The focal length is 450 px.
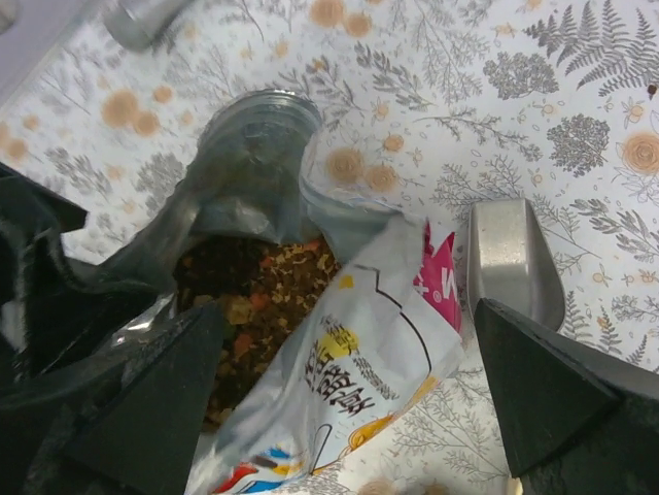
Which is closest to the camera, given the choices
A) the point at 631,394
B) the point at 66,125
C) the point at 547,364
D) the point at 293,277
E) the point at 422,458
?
the point at 631,394

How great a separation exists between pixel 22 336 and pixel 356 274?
156mm

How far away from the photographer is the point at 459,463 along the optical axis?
1.299ft

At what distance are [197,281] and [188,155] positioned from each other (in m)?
0.205

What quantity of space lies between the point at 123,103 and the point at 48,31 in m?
0.161

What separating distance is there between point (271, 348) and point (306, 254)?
0.235ft

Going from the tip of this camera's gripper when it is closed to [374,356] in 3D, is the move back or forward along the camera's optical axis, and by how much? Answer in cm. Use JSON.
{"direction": "forward", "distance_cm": 10.6}

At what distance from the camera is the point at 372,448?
0.414m

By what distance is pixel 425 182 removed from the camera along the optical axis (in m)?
0.445

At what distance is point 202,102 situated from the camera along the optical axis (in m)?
0.512

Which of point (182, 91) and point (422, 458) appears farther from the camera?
point (182, 91)

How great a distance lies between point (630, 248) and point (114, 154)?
55.1 centimetres

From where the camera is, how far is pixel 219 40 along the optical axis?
0.521 m

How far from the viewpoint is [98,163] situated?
52.7cm

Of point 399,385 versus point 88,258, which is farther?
point 88,258

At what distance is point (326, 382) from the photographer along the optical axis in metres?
0.262

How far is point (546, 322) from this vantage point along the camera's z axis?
374 mm

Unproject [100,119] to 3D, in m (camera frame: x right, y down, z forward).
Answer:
(-0.269, -0.151, 0.537)

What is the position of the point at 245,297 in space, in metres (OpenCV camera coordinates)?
(-0.062, 0.038, 0.337)

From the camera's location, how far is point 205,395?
13.2 cm

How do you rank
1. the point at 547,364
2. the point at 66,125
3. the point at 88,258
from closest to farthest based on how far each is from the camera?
1. the point at 547,364
2. the point at 88,258
3. the point at 66,125

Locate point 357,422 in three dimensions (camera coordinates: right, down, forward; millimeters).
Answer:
(19, 114, 289)

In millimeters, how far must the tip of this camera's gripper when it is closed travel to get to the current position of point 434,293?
128

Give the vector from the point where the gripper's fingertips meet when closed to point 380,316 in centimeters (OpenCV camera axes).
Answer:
(2.2, 1.8, 10.0)

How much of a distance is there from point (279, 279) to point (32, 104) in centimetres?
45.7

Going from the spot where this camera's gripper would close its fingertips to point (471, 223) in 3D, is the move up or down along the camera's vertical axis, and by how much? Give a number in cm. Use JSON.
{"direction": "up", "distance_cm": 4.2}

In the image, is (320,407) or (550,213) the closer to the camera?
(320,407)
